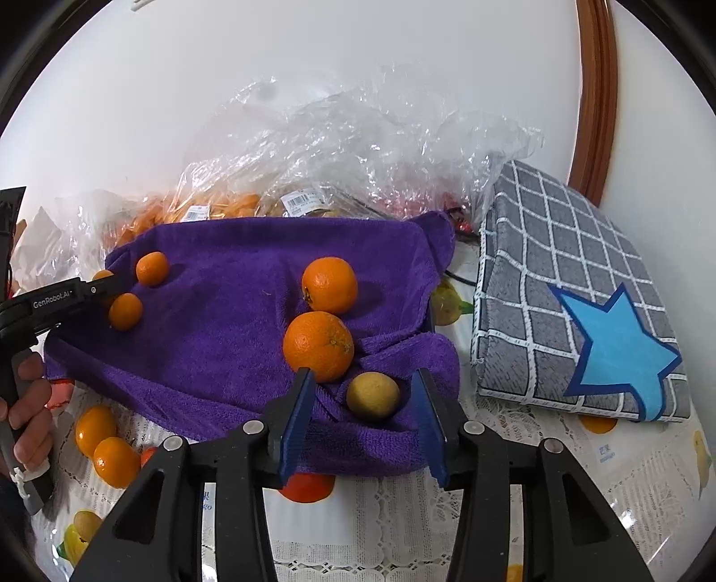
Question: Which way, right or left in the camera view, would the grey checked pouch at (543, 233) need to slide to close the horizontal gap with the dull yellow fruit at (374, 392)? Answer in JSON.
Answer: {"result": "left"}

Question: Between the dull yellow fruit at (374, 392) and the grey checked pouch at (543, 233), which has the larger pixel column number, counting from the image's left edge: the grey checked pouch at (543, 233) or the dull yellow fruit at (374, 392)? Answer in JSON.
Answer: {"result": "the grey checked pouch"}

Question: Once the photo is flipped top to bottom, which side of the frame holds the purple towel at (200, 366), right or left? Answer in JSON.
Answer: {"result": "left"}

